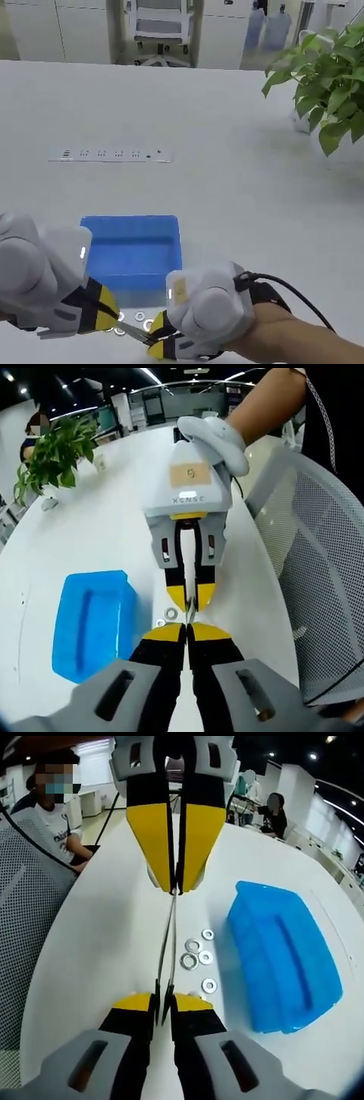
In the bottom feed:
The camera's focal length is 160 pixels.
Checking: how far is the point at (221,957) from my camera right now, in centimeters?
~16.9 cm

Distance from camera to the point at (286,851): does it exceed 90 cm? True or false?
false

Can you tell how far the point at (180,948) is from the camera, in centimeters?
~16.7 cm

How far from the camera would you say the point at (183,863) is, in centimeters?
~7.4 cm

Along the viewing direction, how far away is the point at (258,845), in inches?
~19.2 in

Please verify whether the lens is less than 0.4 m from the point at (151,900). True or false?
true

